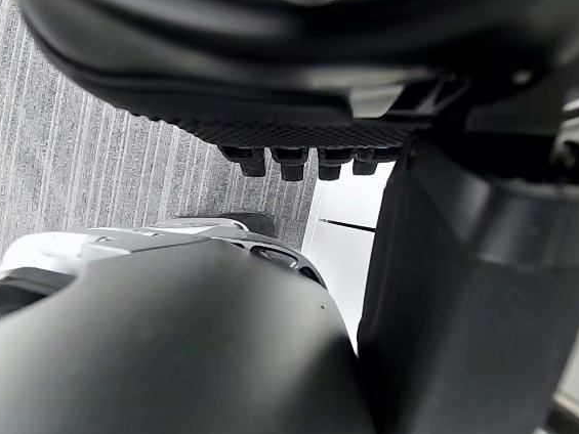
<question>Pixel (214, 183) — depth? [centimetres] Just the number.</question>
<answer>59.4</answer>
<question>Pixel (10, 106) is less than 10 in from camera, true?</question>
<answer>Nope.</answer>
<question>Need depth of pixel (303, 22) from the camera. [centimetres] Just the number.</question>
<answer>4.2</answer>
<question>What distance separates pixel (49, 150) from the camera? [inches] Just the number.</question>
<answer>21.8</answer>
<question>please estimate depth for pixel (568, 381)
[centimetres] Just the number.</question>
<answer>11.7</answer>
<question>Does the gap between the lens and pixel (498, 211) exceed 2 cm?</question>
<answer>Yep.</answer>
